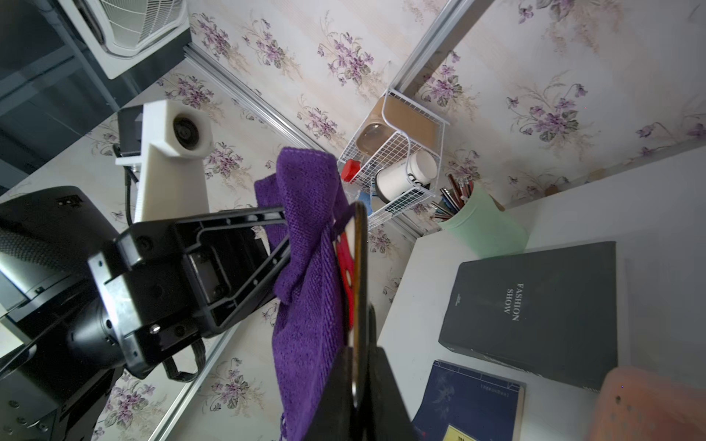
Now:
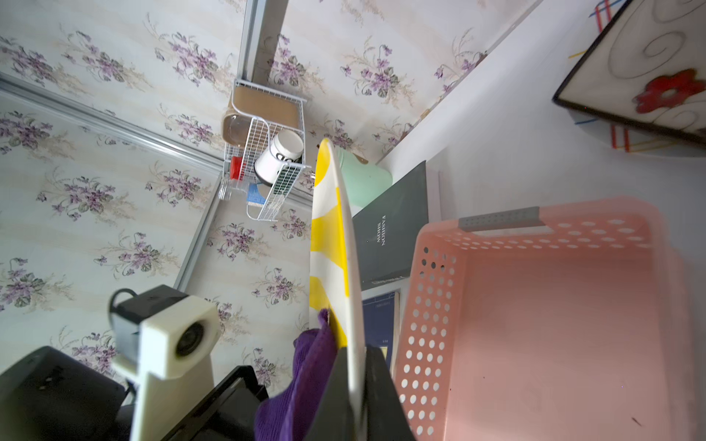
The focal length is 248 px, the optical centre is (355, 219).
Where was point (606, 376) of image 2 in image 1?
out of view
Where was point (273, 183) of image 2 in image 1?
[390, 201]
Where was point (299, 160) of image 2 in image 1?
[427, 186]
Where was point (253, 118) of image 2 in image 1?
[396, 131]
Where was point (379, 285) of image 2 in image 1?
[492, 362]
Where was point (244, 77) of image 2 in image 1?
[397, 88]
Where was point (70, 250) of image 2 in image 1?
hidden
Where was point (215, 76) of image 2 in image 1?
[363, 79]
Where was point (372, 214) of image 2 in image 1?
[498, 273]
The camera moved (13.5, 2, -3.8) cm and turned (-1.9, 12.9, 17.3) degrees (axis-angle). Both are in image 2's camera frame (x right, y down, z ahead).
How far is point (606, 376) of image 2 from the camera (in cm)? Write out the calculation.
Same point in image 1: out of view, so can't triangulate
Depth by eye ≈ 19.9 cm
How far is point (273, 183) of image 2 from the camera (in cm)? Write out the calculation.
Same point in image 1: (390, 201)
Lens distortion: small
Corrected for the turn = (390, 201) rotated by (1.9, -12.9, -17.3) degrees = (327, 192)
Disparity in x = 327 − 273 = 54 px
Pixels from centre = 327 − 355 = -28 px
Depth = (focal length × move right − pixels from centre × move ahead) / disparity = (248 × 13.5 − (-28) × (-3.8)) / 54 = (3348 − 106.4) / 54 = 3241.6 / 54 = 60.0 cm
